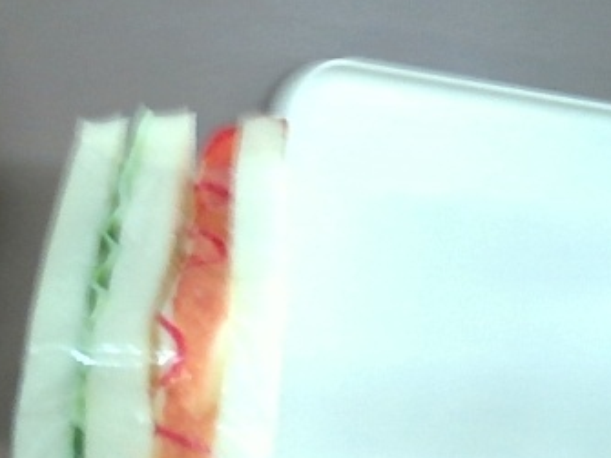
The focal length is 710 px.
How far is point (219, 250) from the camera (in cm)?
14.0
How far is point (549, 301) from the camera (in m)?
0.420
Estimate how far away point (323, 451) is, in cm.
42.2
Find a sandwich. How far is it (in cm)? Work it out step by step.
Location: (144, 427)
Opposite edges: (18, 399), (277, 414)
Size in the image = sqrt((277 - 18)^2 + (414 - 399)^2) = 259 px
Real size: about 4.8 cm
Depth = focal length * real size / size in the image = 710 * 4.8 / 259 = 13.2 cm
